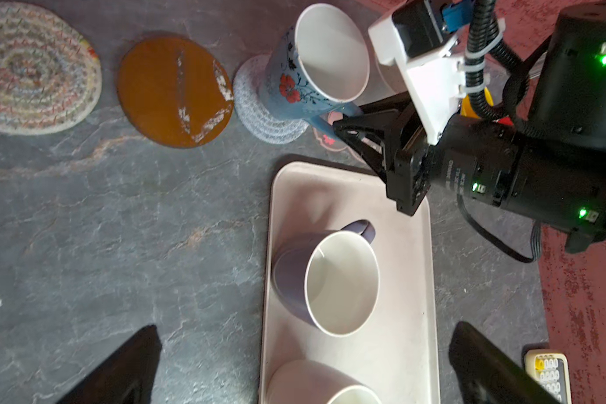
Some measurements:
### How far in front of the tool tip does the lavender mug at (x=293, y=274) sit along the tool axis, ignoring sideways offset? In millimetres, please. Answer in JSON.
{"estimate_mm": 139}

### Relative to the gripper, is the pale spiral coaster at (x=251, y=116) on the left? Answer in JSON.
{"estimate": true}

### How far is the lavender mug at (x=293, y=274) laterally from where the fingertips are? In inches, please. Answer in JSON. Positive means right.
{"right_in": -0.4}

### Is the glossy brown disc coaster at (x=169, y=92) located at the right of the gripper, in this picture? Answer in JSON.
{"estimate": false}

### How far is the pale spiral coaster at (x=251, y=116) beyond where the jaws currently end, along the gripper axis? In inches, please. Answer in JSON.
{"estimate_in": 10.6}

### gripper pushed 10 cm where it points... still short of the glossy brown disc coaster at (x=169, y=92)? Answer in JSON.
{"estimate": true}

